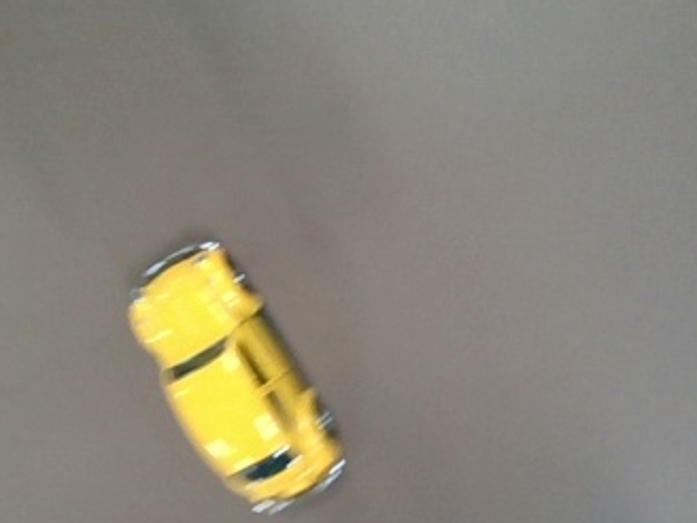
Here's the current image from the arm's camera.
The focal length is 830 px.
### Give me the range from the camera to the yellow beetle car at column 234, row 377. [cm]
30.2 centimeters.

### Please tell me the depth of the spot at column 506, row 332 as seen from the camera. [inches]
12.5 inches.

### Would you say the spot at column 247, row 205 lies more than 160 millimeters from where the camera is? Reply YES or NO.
YES.

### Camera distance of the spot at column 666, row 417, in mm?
311 millimeters.

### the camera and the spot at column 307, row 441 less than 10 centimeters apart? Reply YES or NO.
NO.

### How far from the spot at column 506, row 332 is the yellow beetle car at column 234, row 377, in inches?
4.1 inches.

